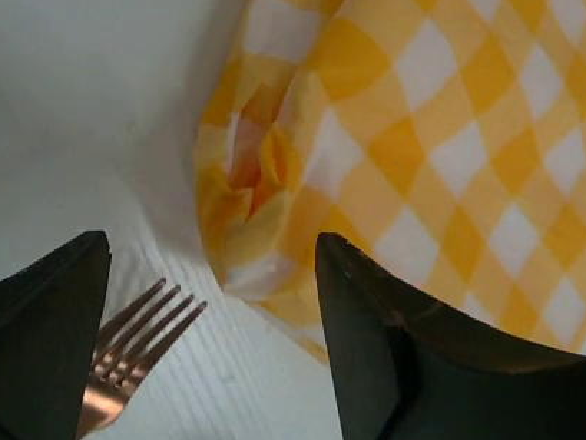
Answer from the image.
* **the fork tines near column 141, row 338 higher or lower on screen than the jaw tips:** lower
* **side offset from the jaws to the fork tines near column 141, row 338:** 29 millimetres left
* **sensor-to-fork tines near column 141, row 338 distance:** 196 millimetres
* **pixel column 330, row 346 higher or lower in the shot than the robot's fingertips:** lower
